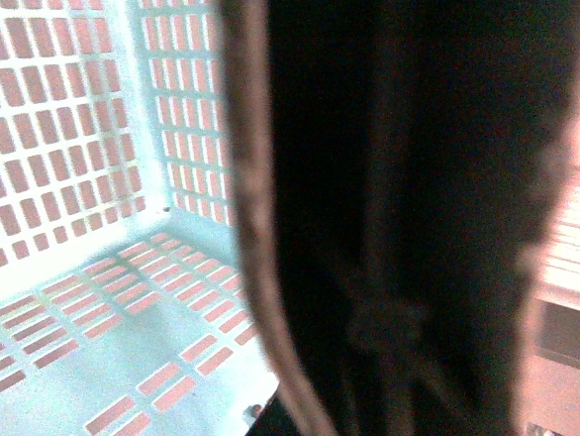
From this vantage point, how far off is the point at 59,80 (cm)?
26.2
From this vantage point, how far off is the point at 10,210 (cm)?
26.3
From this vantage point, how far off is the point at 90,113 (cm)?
28.2
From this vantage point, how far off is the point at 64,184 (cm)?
28.4
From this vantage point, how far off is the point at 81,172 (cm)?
29.0
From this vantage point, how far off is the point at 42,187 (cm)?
27.3
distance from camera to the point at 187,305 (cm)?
27.2
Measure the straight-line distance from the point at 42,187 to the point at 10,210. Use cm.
2.4
